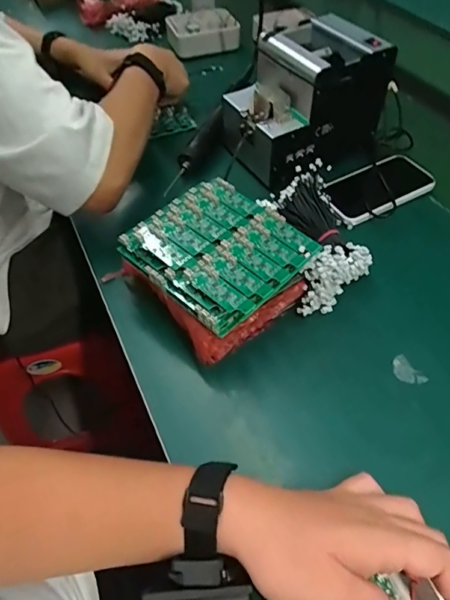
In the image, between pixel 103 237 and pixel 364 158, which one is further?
pixel 364 158

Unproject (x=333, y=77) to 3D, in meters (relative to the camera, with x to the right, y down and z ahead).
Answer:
(0.127, -0.260, 0.508)

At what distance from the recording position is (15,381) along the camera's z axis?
0.803m

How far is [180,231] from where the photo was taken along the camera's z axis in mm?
432

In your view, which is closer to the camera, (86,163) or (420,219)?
(86,163)

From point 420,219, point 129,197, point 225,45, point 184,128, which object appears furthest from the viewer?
point 225,45

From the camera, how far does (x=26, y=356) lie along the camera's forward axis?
785 mm

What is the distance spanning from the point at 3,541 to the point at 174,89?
594 millimetres

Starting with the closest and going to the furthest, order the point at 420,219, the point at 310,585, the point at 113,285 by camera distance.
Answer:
the point at 310,585 < the point at 113,285 < the point at 420,219

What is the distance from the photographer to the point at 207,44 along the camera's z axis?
82.3 centimetres

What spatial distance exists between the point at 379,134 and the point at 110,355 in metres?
0.589

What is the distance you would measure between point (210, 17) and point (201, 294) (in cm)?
71.0

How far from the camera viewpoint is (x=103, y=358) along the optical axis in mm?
823

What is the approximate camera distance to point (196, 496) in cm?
28.7

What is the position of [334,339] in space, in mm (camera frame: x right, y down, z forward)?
(114, 41, 452)

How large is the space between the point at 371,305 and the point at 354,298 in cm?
2.0

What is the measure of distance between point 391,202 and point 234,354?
29.2 cm

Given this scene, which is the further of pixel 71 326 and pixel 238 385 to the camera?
pixel 71 326

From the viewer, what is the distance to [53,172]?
450mm

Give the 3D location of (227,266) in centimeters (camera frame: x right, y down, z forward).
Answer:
(0.2, -3.2, 40.7)

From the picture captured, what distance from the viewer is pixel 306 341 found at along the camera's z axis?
0.453 m

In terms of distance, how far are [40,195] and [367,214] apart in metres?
0.389

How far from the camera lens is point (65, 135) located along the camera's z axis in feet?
1.442
